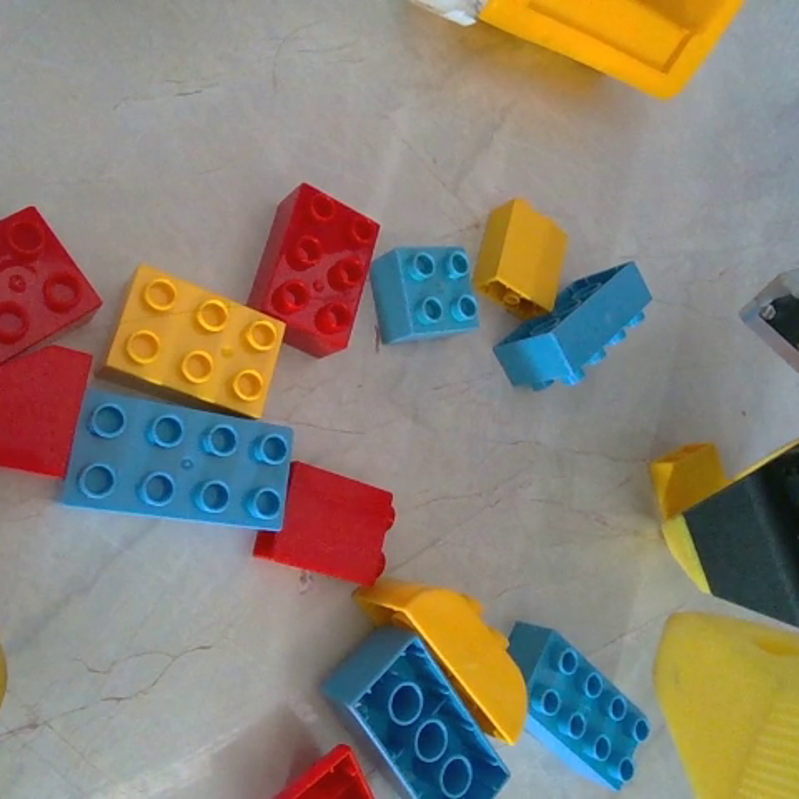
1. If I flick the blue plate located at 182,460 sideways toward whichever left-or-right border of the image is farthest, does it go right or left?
right
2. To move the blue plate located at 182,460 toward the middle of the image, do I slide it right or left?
right
